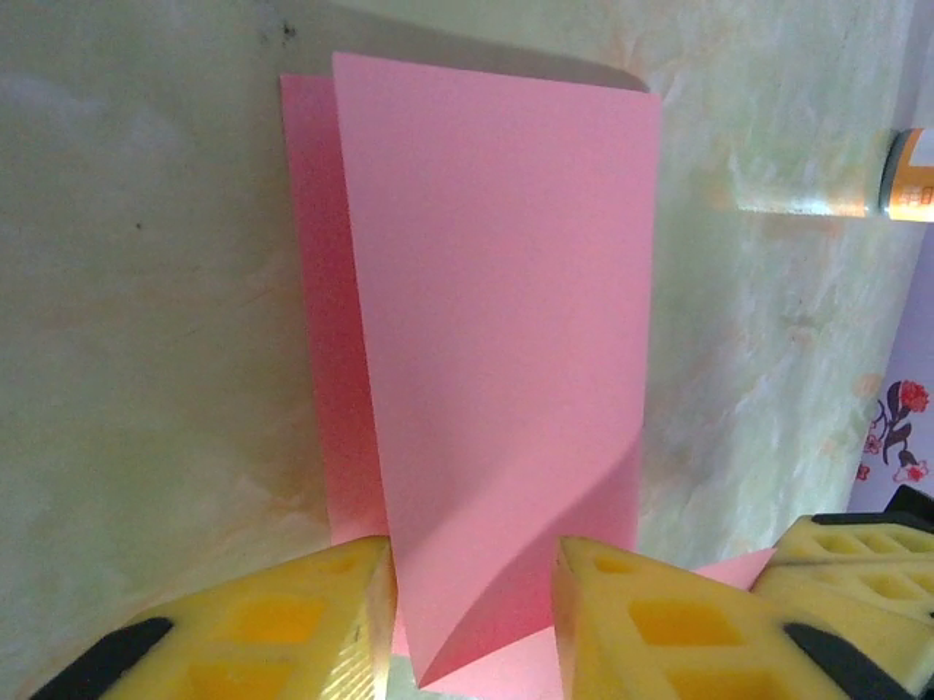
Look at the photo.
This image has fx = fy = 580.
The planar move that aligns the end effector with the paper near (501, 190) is 4 millimetres right and 48 millimetres up.
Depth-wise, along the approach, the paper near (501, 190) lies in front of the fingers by 31 millimetres.
